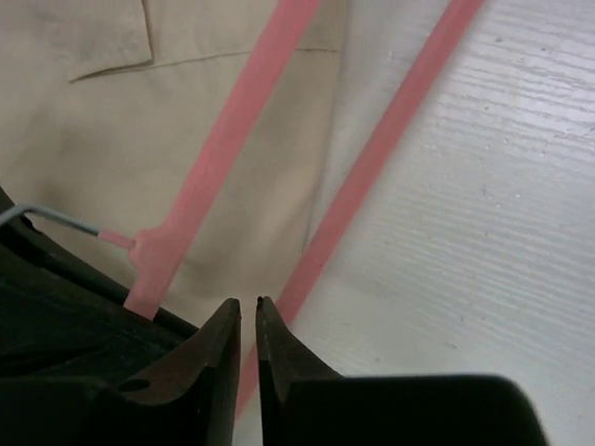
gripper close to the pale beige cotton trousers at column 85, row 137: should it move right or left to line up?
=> left
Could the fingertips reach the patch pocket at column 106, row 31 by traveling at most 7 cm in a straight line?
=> no
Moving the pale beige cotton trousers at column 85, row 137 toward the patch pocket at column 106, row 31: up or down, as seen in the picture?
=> up
